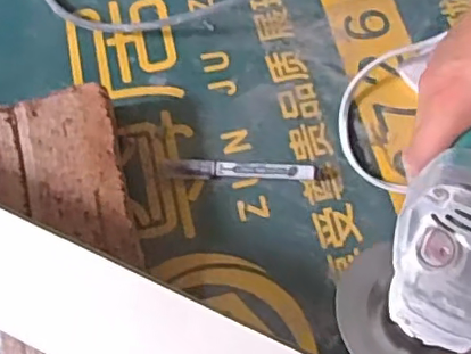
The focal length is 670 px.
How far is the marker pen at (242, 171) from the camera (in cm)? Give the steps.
Edges: (167, 168), (319, 173)
Actual size across the line of sight ≈ 12.5 cm
Size in the image = √((319 − 167)² + (173 − 168)²) = 152 px
Depth = focal length × actual size / size in the image = 670 × 12.5 / 152 = 55.1 cm
